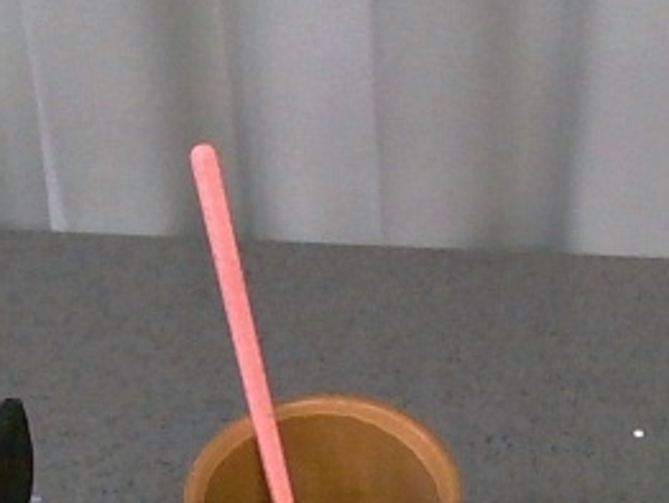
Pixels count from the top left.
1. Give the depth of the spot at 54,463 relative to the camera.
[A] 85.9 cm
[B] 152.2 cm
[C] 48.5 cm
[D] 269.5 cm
[C]
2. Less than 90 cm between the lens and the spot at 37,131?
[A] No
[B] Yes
[B]
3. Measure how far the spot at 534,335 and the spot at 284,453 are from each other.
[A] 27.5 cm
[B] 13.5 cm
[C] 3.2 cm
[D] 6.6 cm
[A]
